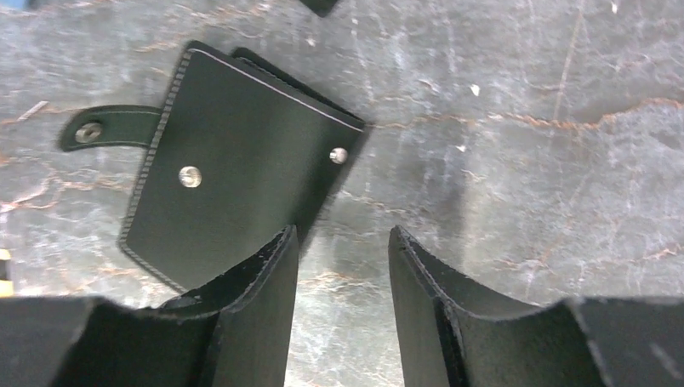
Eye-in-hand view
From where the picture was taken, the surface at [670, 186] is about 14.1 cm away.
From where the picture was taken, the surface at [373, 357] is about 17.3 cm away.
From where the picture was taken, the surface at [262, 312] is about 8.2 cm away.
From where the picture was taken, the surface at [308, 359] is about 18.0 cm away.
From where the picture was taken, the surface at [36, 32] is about 18.2 cm away.
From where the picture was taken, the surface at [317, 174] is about 15.0 cm away.
